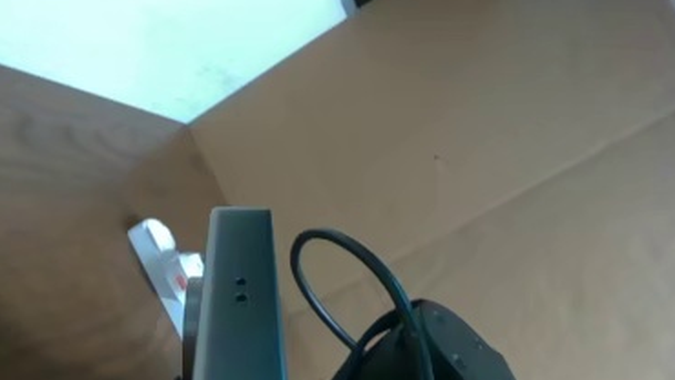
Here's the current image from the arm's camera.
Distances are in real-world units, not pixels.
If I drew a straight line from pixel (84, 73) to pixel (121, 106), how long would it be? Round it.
14 cm

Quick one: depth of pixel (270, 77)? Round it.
111 cm

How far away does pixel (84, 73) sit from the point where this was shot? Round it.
74 cm

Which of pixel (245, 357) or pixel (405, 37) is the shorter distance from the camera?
pixel (245, 357)

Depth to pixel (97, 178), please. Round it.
69 cm

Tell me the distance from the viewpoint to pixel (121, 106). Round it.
88 cm

